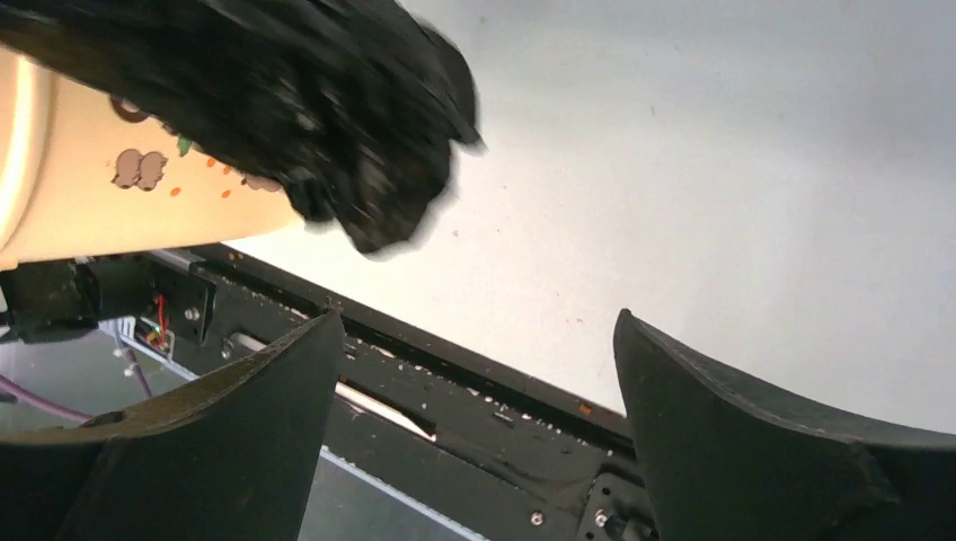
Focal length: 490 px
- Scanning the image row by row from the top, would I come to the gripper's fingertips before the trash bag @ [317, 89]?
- No
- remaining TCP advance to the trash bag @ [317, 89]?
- About 4 centimetres
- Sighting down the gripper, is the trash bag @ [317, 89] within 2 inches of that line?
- No
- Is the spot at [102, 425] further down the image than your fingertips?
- Yes
